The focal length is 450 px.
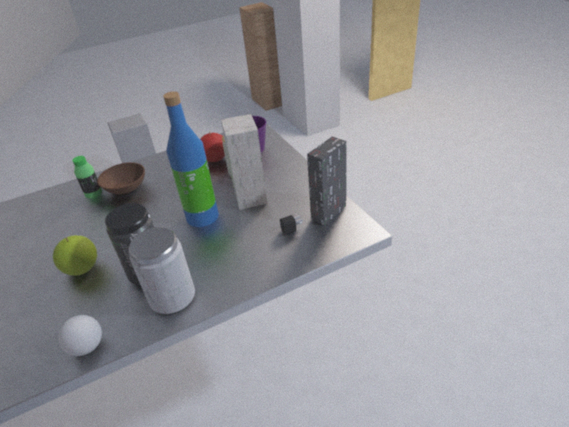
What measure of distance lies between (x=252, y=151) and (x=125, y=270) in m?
0.354

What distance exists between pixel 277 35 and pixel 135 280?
2.286 m

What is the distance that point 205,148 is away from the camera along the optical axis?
1.169 metres

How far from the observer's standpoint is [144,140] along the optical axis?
220.1 centimetres

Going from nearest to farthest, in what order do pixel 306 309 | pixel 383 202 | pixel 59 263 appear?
pixel 59 263 < pixel 306 309 < pixel 383 202

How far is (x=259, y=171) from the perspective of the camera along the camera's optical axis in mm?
994

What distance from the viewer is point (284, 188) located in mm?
1095

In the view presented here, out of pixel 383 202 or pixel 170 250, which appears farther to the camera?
pixel 383 202

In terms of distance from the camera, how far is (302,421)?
145.8cm

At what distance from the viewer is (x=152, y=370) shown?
1.652 meters

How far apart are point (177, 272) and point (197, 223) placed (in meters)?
0.243

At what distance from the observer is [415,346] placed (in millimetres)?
1639

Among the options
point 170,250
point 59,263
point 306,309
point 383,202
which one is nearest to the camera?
point 170,250

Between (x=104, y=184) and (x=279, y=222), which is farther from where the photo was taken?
(x=104, y=184)

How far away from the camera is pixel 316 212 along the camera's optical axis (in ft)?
3.183

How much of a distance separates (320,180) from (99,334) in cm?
49.5

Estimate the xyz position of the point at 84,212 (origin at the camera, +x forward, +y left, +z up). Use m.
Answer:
(1.088, 0.489, 0.003)

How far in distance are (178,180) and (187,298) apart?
0.257 meters

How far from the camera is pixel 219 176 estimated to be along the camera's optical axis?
116.3 centimetres

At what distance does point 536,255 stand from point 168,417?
5.346 feet

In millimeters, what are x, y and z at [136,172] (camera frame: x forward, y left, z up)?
(1178, 390, 108)

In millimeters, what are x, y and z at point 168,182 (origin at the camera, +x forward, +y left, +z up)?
(1159, 301, 80)

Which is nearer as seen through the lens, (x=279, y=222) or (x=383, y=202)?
(x=279, y=222)
